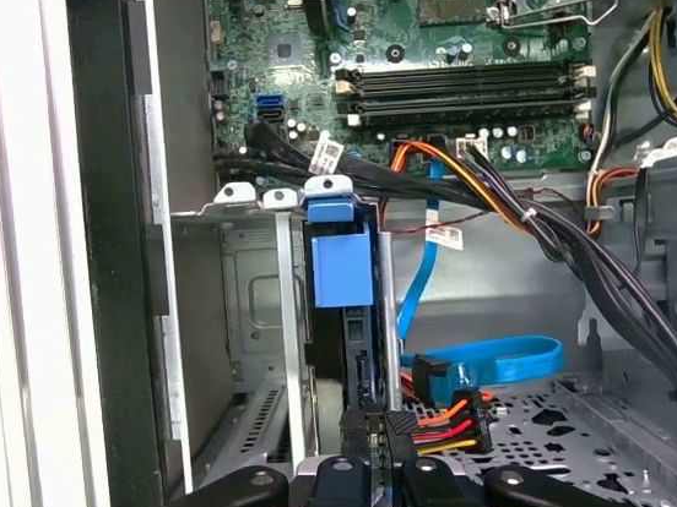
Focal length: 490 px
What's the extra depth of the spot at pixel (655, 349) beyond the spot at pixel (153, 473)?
By about 1.6 inches.
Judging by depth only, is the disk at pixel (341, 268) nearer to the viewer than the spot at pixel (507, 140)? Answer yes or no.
Yes
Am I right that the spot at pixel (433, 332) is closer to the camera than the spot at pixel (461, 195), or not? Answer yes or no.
No
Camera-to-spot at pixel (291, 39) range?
The spot at pixel (291, 39) sits about 12.3 inches away.
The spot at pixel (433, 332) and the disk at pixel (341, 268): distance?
I get 7.1 inches.
